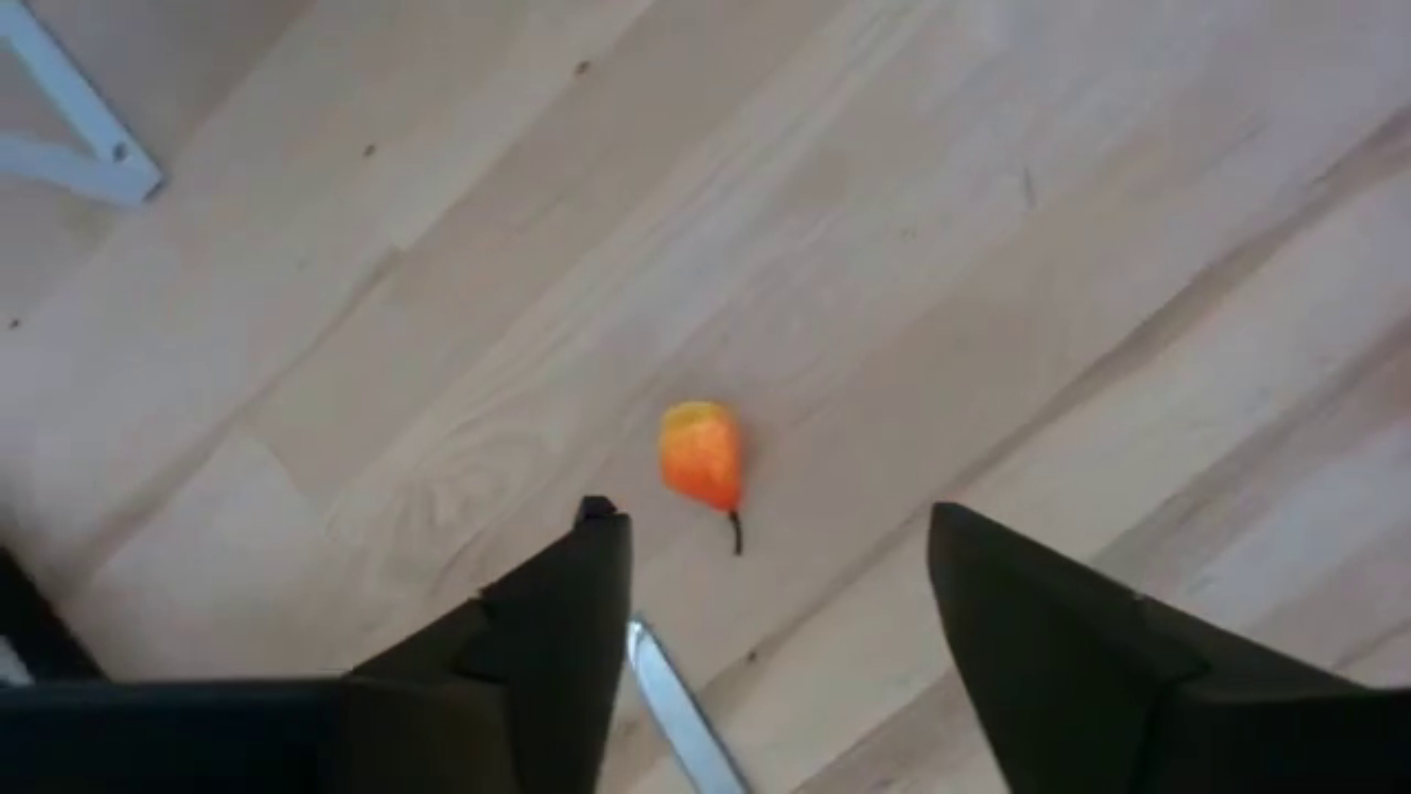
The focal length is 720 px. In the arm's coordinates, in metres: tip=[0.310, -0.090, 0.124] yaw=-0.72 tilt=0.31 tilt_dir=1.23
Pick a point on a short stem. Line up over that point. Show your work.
Short stem: pixel (737, 526)
Going straight down, the gripper lands at: (788, 435)
Offset right in the image ~ -0.017 m
Offset up in the image ~ -0.031 m
Image right, in the arm's axes = (cos(yaw), sin(yaw)) = (cos(-0.72), sin(-0.72)) = (0.752, -0.659)
Image up, in the arm's axes = (-sin(yaw), cos(yaw)) = (0.659, 0.752)
Move = offset right * image right + offset up * image up = -0.017 * (0.752, -0.659) + (-0.031) * (0.659, 0.752) = (-0.033, -0.012) m
Goal = tip + move = (0.310, -0.090) + (-0.033, -0.012) = (0.277, -0.102) m
Distance to move = sqrt((-0.033)**2 + (-0.012)**2) = 0.035 m
Lined up before moving (within 0.02 m)? 0.035 >= 0.02, so no
